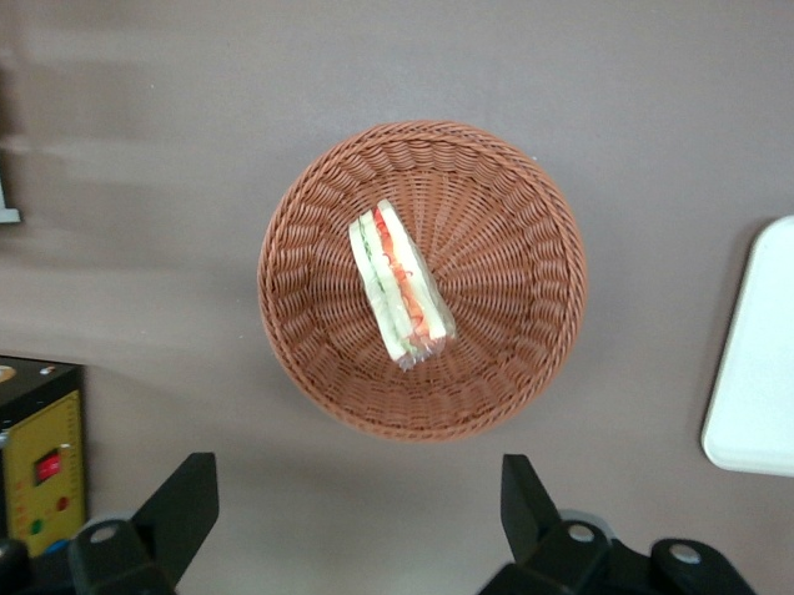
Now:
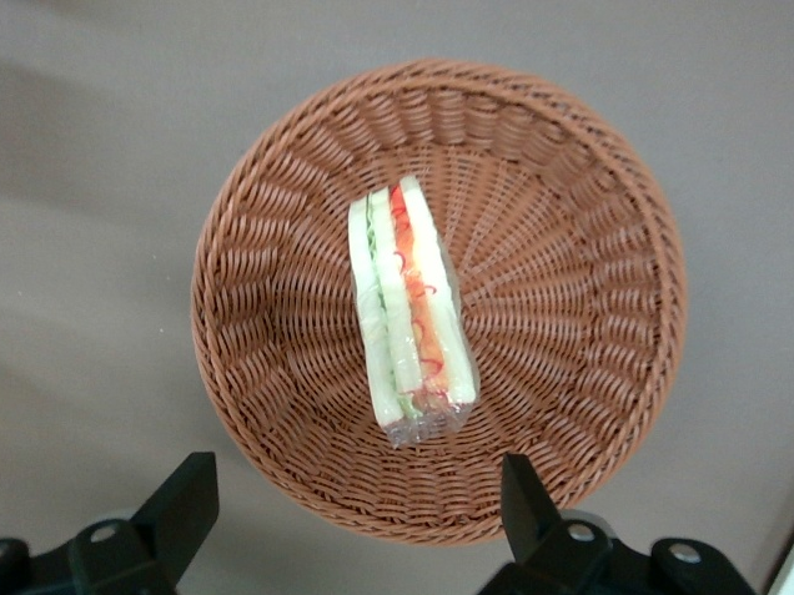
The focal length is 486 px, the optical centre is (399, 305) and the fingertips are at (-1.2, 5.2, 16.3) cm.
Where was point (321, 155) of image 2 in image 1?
[322, 198]
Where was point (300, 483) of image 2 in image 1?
[356, 416]
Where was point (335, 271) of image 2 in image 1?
[348, 272]
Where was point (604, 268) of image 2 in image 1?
[530, 231]
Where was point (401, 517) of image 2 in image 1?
[427, 425]
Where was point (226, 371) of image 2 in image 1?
[293, 352]
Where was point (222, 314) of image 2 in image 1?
[282, 316]
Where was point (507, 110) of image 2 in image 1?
[436, 144]
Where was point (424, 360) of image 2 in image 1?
[412, 317]
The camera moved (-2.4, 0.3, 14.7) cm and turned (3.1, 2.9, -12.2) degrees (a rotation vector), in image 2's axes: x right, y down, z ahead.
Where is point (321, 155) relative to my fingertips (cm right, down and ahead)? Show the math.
Match in image 1: (322, 198)
Lens distortion: small
Without the rotation = (322, 198) rotated by (-3.1, -2.9, 12.2) degrees = (319, 208)
Shift in y = 208 − 155 = 53 px
Pixels from centre = 208 − 305 = -97 px
Depth = (focal length × move down − pixels from centre × move ahead) ÷ shift = (486 × 0.3 − (-97) × 14.7) ÷ 53 = (145.8 − (-1425.9)) ÷ 53 = 1571.7 ÷ 53 = 29.7 cm
Right of the camera = (x − centre x) × depth ÷ focal length = (321 − 399) × 29.7 ÷ 486 = -4.8 cm
Down from the camera = (y − centre y) × depth ÷ focal length = (155 − 305) × 29.7 ÷ 486 = -9.2 cm
Offset = (right, down, depth) − fingertips = (-4.8, -9.2, 29.7) − (-1.2, 5.2, 16.3) = (-3.6, -14.4, 13.4) cm
Between the fingers? no
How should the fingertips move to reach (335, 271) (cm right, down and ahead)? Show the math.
Match in image 1: (348, 272)
Lens distortion: small
Without the rotation = (348, 272) rotated by (-3.1, -2.9, 12.2) degrees = (329, 285)
Shift in y = 285 − 271 = 14 px
Pixels from centre = 285 − 305 = -20 px
Depth = (focal length × move down − pixels from centre × move ahead) ÷ shift = (486 × 0.3 − (-20) × 14.7) ÷ 14 = (145.8 − (-294)) ÷ 14 = 439.8 ÷ 14 = 31.4 cm
Right of the camera = (x − centre x) × depth ÷ focal length = (335 − 399) × 31.4 ÷ 486 = -4.1 cm
Down from the camera = (y − centre y) × depth ÷ focal length = (271 − 305) × 31.4 ÷ 486 = -2.2 cm
Offset = (right, down, depth) − fingertips = (-4.1, -2.2, 31.4) − (-1.2, 5.2, 16.3) = (-2.9, -7.4, 15.1) cm
Between the fingers? no
